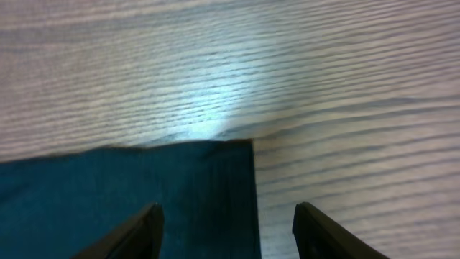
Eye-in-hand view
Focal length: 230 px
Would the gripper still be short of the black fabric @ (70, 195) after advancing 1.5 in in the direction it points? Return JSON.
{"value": true}
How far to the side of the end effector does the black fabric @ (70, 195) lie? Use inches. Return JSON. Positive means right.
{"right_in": -4.9}
